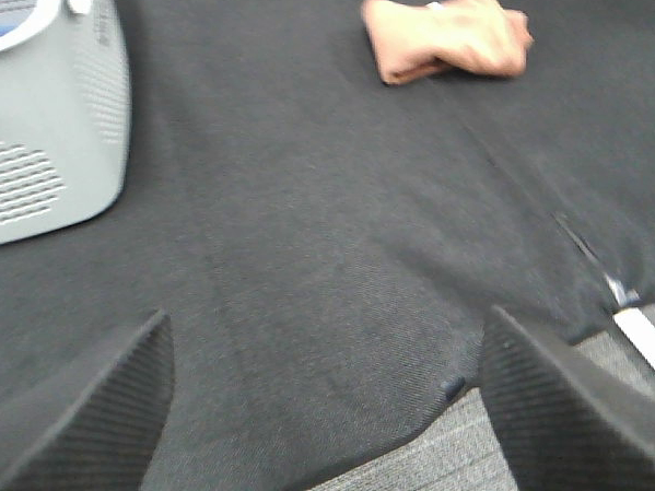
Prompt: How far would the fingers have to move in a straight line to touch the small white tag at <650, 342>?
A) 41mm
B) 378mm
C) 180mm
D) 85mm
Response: B) 378mm

